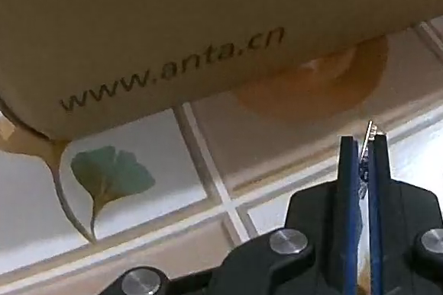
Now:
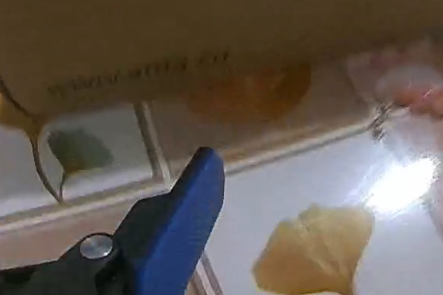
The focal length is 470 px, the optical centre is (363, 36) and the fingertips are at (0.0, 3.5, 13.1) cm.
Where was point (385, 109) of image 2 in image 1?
out of view
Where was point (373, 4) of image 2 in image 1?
out of view
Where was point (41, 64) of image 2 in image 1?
[47, 67]
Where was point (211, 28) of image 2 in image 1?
out of view
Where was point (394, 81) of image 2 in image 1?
out of view
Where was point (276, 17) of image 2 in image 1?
out of view
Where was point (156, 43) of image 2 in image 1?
[190, 29]
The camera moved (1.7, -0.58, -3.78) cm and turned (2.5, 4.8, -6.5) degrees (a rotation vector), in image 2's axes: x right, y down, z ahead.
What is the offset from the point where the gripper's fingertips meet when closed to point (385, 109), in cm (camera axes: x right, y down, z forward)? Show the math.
In image 1: out of view, so can't triangulate
Estimated depth ~ 21.1 cm
Right of the camera = (x - centre x) * depth / focal length = (385 - 363) * 21.1 / 470 = 1.0 cm
Down from the camera = (y - centre y) * depth / focal length = (109 - 36) * 21.1 / 470 = 3.3 cm
Offset = (right, down, depth) - fingertips = (1.0, 3.3, 21.1) - (0.0, 3.5, 13.1) = (1.0, -0.2, 8.0) cm
Between the fingers? no
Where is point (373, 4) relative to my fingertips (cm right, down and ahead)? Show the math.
In image 1: out of view, so can't triangulate
Estimated depth ~ 20.3 cm
Right of the camera = (x - centre x) * depth / focal length = (373 - 363) * 20.3 / 470 = 0.4 cm
Down from the camera = (y - centre y) * depth / focal length = (4 - 36) * 20.3 / 470 = -1.4 cm
Offset = (right, down, depth) - fingertips = (0.4, -1.4, 20.3) - (0.0, 3.5, 13.1) = (0.4, -4.9, 7.2) cm
Between the fingers? no
